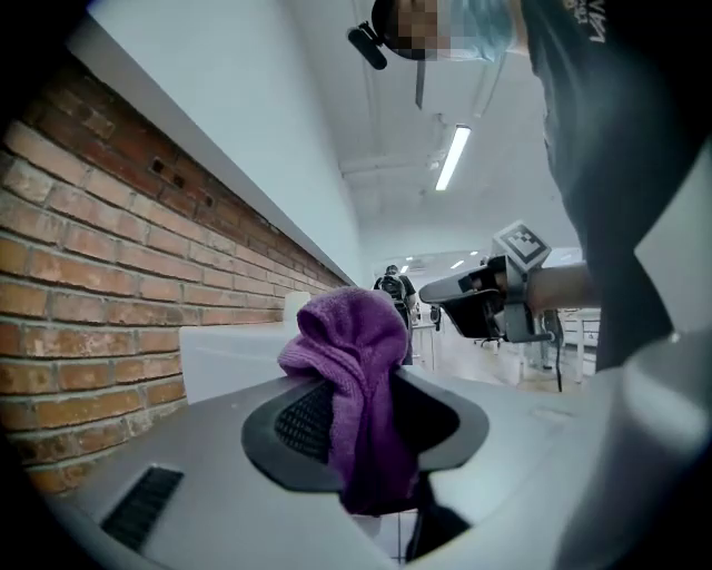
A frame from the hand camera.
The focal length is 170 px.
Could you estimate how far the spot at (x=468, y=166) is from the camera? 216.1 centimeters.
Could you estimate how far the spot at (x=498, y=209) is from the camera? 321.1 centimeters.
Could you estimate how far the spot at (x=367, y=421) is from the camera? 8.3 centimeters.
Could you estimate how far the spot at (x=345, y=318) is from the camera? 9.8 centimeters.
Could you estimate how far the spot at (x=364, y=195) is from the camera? 284.3 centimeters.
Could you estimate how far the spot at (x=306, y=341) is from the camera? 9.4 centimeters.
